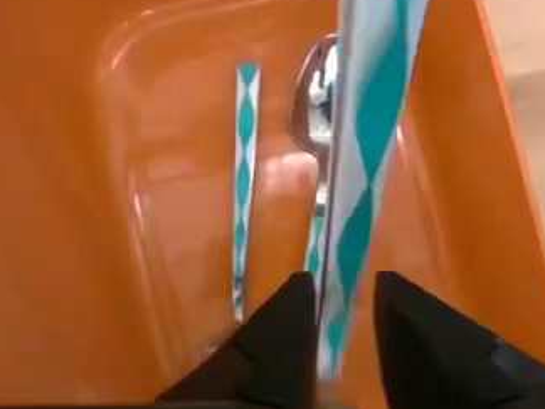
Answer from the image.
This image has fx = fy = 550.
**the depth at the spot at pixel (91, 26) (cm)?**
25.0

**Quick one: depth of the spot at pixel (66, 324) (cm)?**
20.7

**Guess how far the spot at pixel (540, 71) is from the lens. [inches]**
10.6

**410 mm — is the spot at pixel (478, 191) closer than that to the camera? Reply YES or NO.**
YES

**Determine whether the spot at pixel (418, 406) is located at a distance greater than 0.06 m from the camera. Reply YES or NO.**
YES

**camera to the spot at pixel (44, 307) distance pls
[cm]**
19.8

